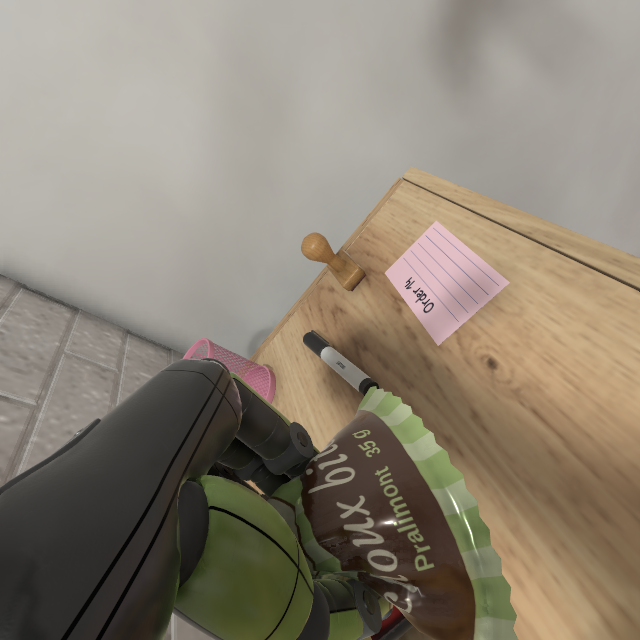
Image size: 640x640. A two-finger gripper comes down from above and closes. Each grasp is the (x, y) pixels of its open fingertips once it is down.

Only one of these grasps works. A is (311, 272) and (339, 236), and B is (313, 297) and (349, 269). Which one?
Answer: A

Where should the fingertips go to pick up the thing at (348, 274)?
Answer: [[310, 271], [338, 235]]

